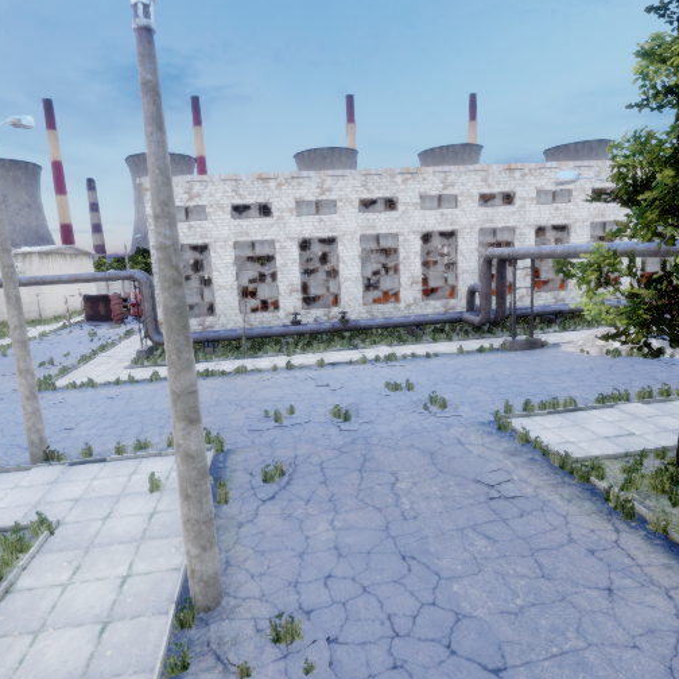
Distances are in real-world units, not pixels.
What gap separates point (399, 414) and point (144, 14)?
1270 cm

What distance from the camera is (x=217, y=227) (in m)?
29.0

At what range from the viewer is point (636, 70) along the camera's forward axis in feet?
30.9

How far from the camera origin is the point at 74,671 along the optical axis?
5913 mm

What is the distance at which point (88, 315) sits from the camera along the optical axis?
44.4 m

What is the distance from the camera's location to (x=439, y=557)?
26.4ft

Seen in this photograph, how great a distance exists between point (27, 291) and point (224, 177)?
33220 millimetres

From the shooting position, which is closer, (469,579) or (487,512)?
(469,579)

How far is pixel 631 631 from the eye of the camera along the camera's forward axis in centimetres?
649

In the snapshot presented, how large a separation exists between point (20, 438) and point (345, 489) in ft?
38.1

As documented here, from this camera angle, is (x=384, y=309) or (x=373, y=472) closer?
(x=373, y=472)

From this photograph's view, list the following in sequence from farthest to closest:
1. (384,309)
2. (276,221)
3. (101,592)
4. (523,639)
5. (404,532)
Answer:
1. (384,309)
2. (276,221)
3. (404,532)
4. (101,592)
5. (523,639)

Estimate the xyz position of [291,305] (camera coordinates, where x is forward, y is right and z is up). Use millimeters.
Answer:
(30920, -3535, 2524)

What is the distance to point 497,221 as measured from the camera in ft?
107

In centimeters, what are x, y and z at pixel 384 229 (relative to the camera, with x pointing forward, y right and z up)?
(3119, 317, 798)

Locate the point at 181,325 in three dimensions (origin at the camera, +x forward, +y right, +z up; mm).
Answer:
(6080, -2295, 211)

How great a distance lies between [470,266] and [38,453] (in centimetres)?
2918

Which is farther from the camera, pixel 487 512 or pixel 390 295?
pixel 390 295

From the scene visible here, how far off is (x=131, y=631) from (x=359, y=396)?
11433 millimetres

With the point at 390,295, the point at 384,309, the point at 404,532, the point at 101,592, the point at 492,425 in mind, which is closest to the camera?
the point at 101,592

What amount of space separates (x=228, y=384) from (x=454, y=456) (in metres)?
11.2

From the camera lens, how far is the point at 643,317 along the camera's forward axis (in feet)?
29.3

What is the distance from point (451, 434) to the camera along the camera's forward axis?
1328 centimetres
